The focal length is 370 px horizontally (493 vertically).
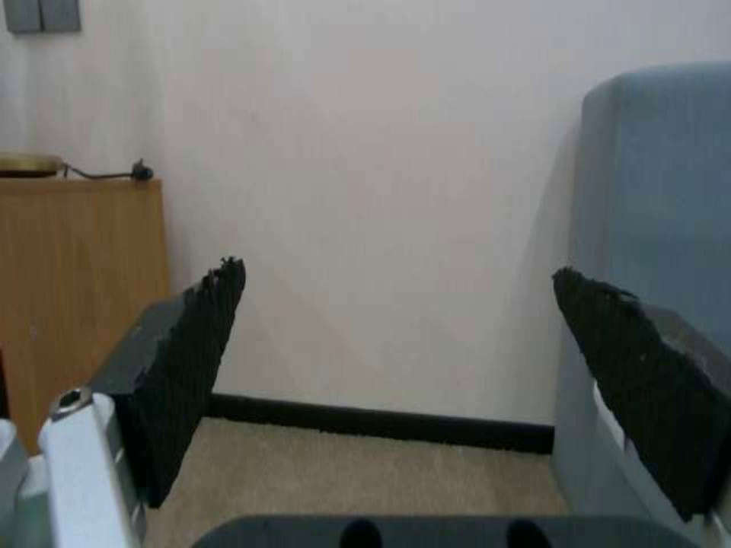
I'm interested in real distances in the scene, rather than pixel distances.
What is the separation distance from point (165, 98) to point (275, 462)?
2.131ft

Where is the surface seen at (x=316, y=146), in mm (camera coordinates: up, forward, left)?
(209, 796, 104)

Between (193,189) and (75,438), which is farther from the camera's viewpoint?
(193,189)

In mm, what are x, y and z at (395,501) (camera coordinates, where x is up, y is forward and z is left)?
(-321, 706, -58)

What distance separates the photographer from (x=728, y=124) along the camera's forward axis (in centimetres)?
53.4

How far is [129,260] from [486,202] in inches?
27.29

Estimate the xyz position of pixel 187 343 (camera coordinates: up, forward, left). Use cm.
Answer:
(-1.2, 9.1, 4.4)

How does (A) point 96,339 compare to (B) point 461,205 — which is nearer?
(A) point 96,339

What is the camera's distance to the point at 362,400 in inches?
34.04

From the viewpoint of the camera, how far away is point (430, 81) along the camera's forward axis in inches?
29.30

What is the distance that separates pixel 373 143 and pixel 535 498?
623 mm

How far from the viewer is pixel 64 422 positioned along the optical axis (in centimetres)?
6.7

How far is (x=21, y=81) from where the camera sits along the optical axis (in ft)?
2.835

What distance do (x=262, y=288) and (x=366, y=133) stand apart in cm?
35.2

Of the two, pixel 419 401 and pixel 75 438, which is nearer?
pixel 75 438

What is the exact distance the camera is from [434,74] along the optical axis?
742mm

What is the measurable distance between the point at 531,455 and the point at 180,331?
2.916 ft

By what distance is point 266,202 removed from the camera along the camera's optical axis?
82.7cm

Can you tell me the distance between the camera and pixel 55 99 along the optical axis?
2.824ft

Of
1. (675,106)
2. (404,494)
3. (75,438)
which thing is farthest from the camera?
(404,494)

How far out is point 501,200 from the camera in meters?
0.757

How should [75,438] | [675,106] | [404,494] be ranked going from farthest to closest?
[404,494], [675,106], [75,438]

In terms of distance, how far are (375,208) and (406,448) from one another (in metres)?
0.411
